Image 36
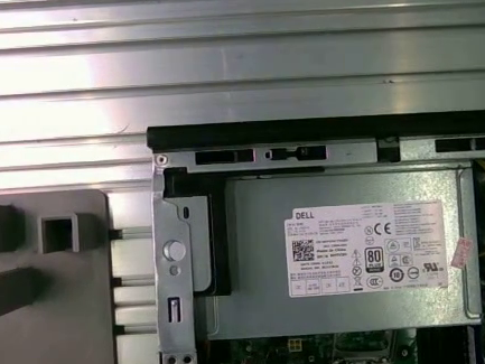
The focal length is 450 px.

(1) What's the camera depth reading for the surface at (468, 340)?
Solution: 33.2 cm
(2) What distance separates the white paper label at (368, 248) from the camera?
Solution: 21.4 cm
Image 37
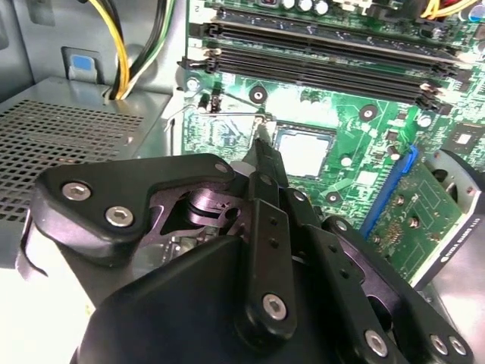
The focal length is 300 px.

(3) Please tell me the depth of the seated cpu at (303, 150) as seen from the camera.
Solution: 21.5 cm
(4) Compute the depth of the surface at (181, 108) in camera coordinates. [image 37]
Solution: 21.8 cm
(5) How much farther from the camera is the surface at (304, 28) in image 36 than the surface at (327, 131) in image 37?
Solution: 17.5 cm
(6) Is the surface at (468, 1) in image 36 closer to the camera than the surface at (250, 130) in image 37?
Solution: No
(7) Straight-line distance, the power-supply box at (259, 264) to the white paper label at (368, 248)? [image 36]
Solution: 5.3 cm
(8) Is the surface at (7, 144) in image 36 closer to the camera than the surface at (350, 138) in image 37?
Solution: No
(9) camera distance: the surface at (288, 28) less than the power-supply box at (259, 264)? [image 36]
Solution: No
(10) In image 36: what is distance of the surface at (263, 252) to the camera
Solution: 21.2 cm
